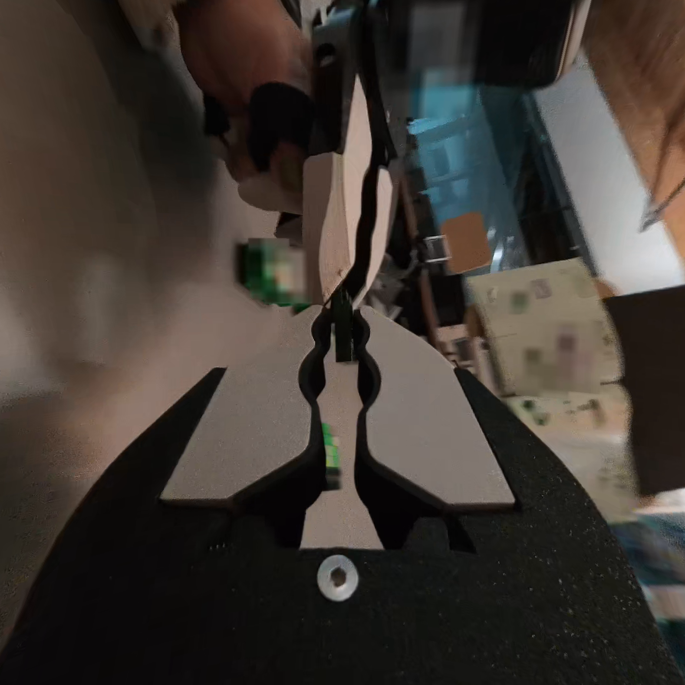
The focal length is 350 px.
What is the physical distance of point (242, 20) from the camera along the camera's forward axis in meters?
0.15

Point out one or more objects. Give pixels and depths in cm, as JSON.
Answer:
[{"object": "plate", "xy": [343, 327], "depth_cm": 13.7}]

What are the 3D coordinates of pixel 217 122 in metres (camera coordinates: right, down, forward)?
(-0.069, -0.120, 0.188)

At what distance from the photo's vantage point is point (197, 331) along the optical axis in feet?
0.58

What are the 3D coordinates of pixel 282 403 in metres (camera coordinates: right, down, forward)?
(-0.014, 0.014, 0.084)

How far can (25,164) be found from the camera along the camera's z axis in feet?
0.37

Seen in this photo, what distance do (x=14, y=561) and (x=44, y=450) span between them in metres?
0.03

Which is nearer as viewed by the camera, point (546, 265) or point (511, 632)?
point (511, 632)

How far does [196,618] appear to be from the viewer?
0.151 ft

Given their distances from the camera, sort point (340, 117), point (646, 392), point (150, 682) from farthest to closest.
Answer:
point (646, 392)
point (340, 117)
point (150, 682)

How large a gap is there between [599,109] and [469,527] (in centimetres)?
563.1

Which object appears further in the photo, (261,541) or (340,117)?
(340,117)

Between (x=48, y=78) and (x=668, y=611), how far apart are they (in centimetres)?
472.0

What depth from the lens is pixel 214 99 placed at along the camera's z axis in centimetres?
18.2

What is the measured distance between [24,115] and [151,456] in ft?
0.42

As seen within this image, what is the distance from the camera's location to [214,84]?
17.3 cm

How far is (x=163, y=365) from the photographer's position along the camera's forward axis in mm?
153

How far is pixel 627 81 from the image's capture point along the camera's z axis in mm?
3926
